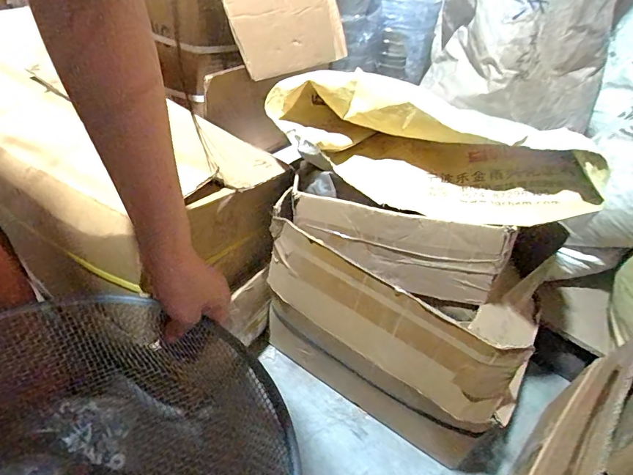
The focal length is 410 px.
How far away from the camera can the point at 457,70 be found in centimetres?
85.1

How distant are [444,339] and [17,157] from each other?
0.57 metres

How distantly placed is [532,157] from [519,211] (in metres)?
0.08

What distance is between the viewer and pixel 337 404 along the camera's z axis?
27.83 inches

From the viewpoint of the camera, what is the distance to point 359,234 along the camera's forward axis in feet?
1.80

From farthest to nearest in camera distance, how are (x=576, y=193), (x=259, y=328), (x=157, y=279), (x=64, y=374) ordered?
(x=259, y=328), (x=576, y=193), (x=64, y=374), (x=157, y=279)

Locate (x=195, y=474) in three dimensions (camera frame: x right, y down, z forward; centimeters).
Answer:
(-12.2, 23.9, 41.7)

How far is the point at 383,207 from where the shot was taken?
51.8 centimetres

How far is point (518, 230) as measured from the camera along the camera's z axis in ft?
1.62

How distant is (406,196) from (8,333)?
20.79 inches

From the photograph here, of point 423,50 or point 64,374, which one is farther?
point 423,50

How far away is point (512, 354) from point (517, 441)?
0.32 m

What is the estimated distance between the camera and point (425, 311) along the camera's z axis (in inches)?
19.45

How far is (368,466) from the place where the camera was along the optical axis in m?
0.64

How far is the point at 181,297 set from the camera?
0.40 meters

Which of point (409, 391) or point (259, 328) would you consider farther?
point (259, 328)

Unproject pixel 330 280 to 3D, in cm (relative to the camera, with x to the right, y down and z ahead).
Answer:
(2.0, 5.9, 57.2)

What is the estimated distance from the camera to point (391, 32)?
3.765ft

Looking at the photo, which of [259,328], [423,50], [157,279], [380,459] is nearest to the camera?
[157,279]

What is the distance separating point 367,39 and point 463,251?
676 mm

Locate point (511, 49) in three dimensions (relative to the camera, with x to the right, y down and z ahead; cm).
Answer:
(34.8, -33.6, 73.8)

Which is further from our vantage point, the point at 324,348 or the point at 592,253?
the point at 592,253

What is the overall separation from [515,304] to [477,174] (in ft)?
0.65
